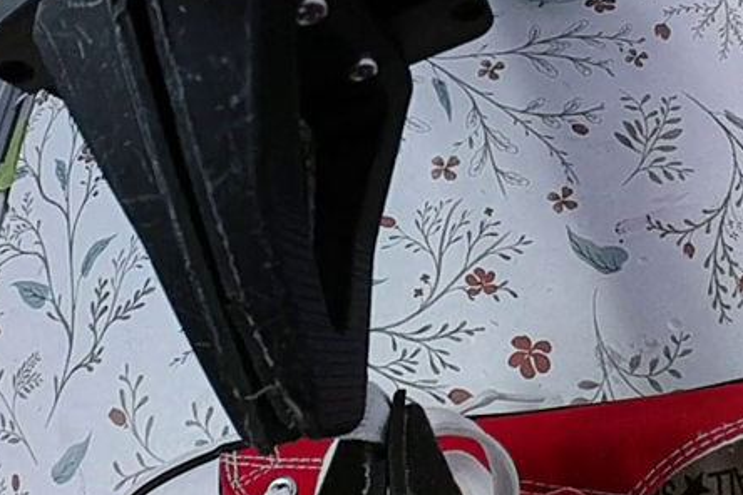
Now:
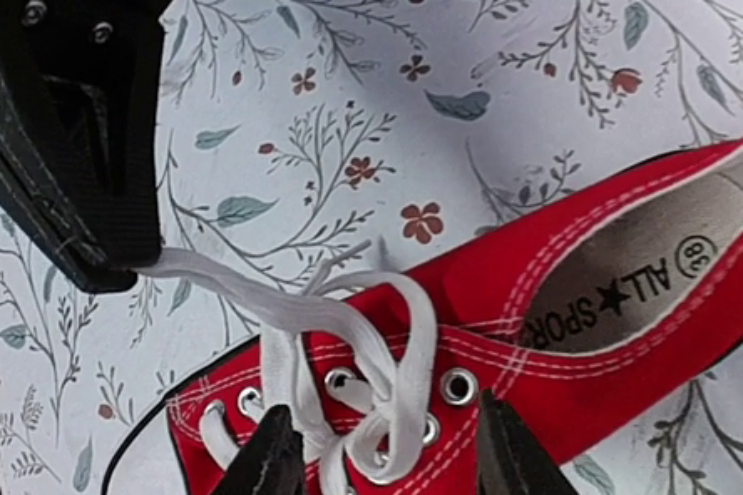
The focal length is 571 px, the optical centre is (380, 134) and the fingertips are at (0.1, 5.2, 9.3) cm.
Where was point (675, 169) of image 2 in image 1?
out of view
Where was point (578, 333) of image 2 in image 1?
out of view
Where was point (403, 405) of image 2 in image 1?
out of view
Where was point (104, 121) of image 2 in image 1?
[313, 182]
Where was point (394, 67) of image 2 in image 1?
[542, 191]
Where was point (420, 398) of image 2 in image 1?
out of view
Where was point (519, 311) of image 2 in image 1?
[647, 492]
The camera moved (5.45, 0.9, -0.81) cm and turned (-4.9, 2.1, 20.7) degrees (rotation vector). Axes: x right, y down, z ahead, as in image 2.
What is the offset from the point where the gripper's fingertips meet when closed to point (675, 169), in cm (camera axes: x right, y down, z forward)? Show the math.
Same point in image 1: out of view, so can't triangulate
Depth by eye ~ 12.3 cm
Right of the camera ~ 7.0 cm
Down from the camera ~ 0.8 cm
Offset = (right, down, depth) - fingertips = (7.0, 0.8, 12.3) - (0.1, 5.2, 9.3) = (6.9, -4.4, 3.0) cm
Would the fingertips close on that exact spot? no
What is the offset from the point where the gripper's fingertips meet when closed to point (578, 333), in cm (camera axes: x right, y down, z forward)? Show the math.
Same point in image 1: out of view, so can't triangulate
Depth by eye ~ 15.4 cm
Right of the camera ~ 5.8 cm
Down from the camera ~ 5.9 cm
Offset = (right, down, depth) - fingertips = (5.8, 5.9, 15.4) - (0.1, 5.2, 9.3) = (5.7, 0.7, 6.1) cm
Would the fingertips close on that exact spot? no
